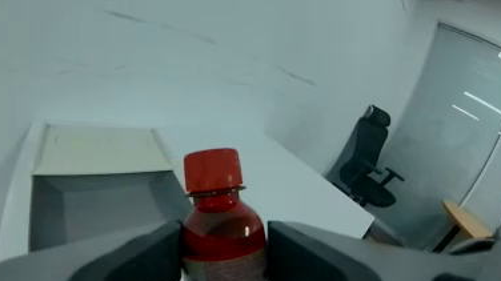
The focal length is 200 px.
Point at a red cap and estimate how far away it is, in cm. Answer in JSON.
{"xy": [213, 169], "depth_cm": 8.8}
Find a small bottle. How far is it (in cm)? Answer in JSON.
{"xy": [223, 243], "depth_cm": 7.7}
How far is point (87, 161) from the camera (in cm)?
27.6
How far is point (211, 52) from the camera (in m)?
0.586
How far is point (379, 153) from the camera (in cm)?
179.0
